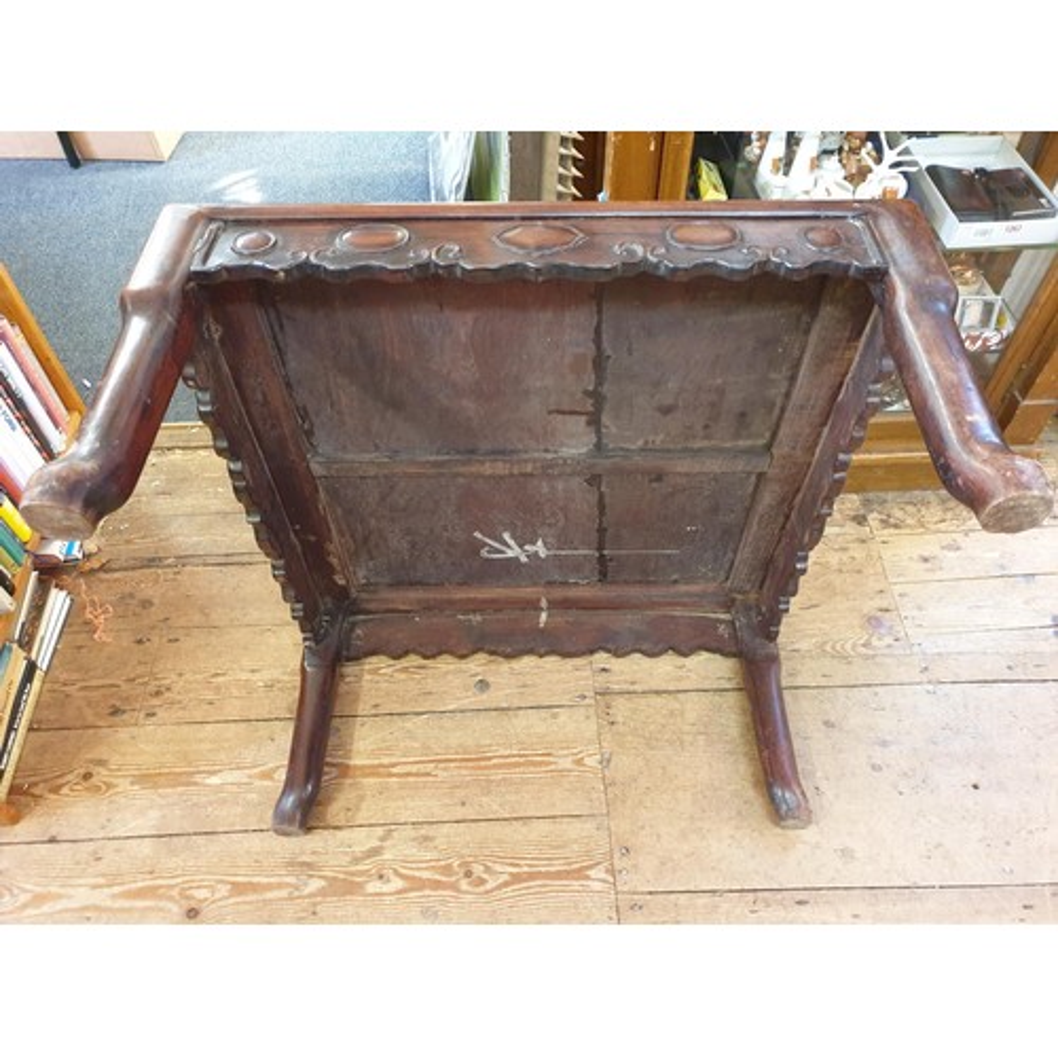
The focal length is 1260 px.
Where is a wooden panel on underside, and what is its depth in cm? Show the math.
Position in the image: (538, 525)
Edge pixels: (335, 521), (741, 525)
Size in pixels = sqrt((741 - 335)**2 + (525 - 521)**2) = 406 px
Actual size ~ 57.8 cm
Depth = focal length * actual size / size in pixels = 1260 * 57.8 / 406 = 179.4 cm
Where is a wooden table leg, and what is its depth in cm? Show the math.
Position in the image: (309, 731)
Edge pixels: (288, 834), (333, 621)
Size in pixels = sqrt((333 - 288)**2 + (834 - 621)**2) = 218 px
Actual size ~ 33.1 cm
Depth = focal length * actual size / size in pixels = 1260 * 33.1 / 218 = 191.3 cm
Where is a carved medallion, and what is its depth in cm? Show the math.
Position in the image: (540, 238)
Edge pixels: (496, 240), (585, 238)
Size in pixels = sqrt((585 - 496)**2 + (240 - 238)**2) = 89 px
Actual size ~ 9.7 cm
Depth = focal length * actual size / size in pixels = 1260 * 9.7 / 89 = 137.3 cm
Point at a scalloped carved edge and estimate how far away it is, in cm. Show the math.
Position in the image: (546, 248)
Edge pixels: (197, 254), (877, 248)
Size in pixels = sqrt((877 - 197)**2 + (254 - 248)**2) = 680 px
Actual size ~ 73.7 cm
Depth = focal length * actual size / size in pixels = 1260 * 73.7 / 680 = 136.6 cm
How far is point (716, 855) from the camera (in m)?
1.869
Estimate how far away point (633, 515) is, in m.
1.773
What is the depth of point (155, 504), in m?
2.343
